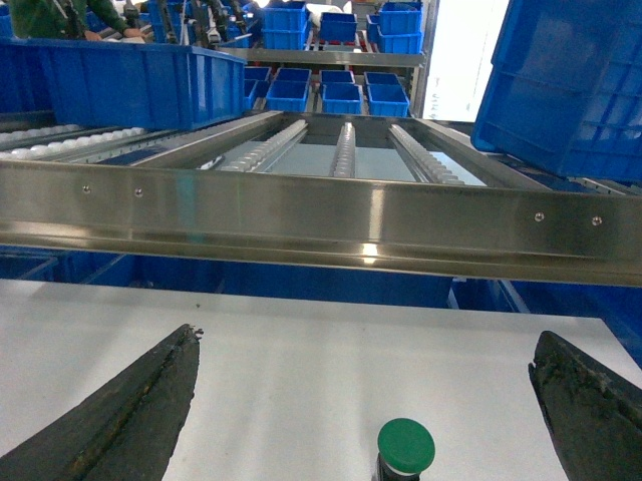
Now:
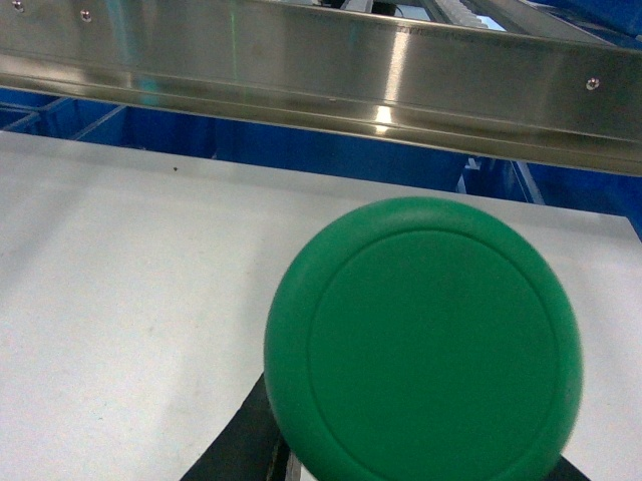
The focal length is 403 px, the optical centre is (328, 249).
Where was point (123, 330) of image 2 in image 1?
hidden
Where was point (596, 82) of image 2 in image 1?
[541, 215]
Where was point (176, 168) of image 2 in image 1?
[198, 305]
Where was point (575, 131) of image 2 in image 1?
[535, 252]
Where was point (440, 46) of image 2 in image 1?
[417, 198]
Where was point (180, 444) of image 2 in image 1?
out of view
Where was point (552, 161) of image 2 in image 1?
[522, 277]
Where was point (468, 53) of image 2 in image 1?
[439, 201]
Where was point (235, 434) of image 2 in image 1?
on the gripper
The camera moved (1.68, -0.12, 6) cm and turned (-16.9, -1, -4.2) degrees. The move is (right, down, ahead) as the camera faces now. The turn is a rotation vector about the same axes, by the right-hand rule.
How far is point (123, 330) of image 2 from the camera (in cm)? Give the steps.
Same point in image 1: hidden, so can't triangulate
Depth ≈ 31.2 cm
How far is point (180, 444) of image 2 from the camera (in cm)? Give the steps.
Same point in image 1: out of view, so can't triangulate
Depth ≈ 26.0 cm
